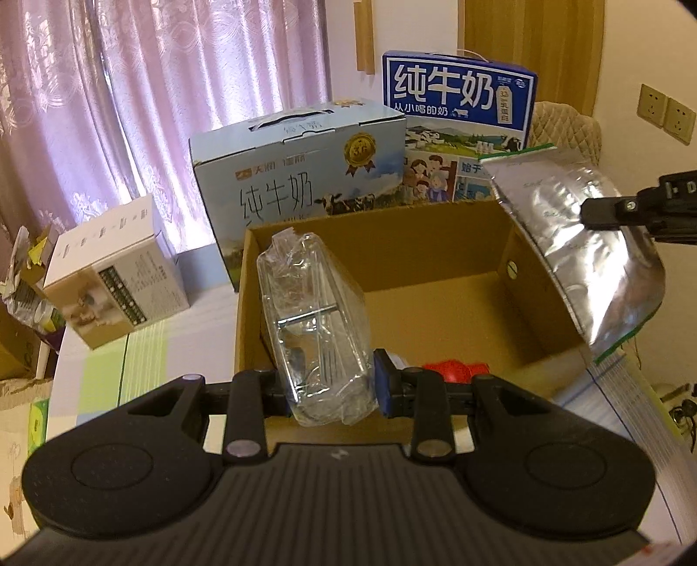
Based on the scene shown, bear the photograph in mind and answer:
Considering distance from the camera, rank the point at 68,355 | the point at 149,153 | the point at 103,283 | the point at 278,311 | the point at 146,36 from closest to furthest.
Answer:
the point at 278,311 → the point at 103,283 → the point at 68,355 → the point at 146,36 → the point at 149,153

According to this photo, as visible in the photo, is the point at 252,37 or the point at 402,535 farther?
the point at 252,37

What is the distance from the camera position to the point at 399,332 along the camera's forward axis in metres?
0.382

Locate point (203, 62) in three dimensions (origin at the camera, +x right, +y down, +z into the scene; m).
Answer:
(-0.507, -0.801, 0.934)

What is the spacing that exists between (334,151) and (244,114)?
967mm

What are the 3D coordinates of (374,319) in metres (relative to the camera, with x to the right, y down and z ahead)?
(0.043, 0.052, 0.397)

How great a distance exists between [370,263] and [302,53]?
1.030 m

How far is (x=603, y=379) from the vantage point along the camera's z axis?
29.7 cm

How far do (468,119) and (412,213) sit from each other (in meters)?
0.196

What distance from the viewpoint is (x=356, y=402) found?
0.398ft

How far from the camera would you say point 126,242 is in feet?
1.080

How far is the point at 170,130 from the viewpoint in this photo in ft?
3.410

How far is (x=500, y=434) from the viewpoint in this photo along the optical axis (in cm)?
6.1

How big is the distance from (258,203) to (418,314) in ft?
0.781

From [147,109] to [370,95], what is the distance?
82.7 centimetres

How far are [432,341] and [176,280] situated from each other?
339 millimetres

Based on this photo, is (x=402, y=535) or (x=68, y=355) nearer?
(x=402, y=535)

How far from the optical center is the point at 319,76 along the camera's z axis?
1.088 m

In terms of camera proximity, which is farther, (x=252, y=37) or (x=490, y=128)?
(x=252, y=37)

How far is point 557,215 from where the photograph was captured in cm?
18.9

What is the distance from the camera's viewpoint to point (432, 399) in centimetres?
8.3

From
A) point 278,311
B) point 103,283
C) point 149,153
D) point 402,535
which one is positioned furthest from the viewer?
point 149,153

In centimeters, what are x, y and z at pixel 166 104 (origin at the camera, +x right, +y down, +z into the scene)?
(-65.0, -64.8, 96.6)
